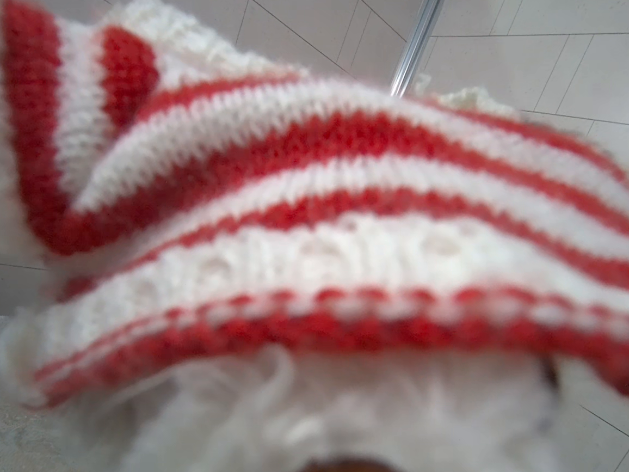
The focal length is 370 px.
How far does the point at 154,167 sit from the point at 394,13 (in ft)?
3.046

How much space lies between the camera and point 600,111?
602 millimetres

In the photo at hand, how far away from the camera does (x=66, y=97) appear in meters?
0.071

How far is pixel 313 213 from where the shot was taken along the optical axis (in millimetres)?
61

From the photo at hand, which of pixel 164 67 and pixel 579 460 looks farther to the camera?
pixel 579 460

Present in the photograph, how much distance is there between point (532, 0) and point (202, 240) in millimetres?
879

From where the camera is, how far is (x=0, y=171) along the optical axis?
6.8 cm

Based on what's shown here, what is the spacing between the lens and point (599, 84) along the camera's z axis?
2.009 ft

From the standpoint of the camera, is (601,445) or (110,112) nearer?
(110,112)

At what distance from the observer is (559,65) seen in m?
0.664

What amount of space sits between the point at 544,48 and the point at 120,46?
805 mm

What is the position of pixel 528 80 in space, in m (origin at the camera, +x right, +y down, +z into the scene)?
(0.387, -0.258, 0.697)

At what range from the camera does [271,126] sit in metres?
0.068

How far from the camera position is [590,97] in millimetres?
618

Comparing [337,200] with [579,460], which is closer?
[337,200]

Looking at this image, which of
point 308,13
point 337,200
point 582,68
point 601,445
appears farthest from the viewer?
point 308,13

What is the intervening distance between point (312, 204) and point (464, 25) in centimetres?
91.7

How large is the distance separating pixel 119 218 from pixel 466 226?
0.206 ft

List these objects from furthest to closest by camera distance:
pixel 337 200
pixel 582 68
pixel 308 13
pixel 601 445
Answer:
1. pixel 308 13
2. pixel 582 68
3. pixel 601 445
4. pixel 337 200

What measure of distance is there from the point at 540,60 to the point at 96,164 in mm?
808

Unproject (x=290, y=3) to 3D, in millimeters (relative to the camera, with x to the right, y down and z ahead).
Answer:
(-45, -392, 715)

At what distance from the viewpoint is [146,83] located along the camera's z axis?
0.075 meters

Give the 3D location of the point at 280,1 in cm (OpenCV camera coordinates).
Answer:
(-6.2, -38.8, 70.3)
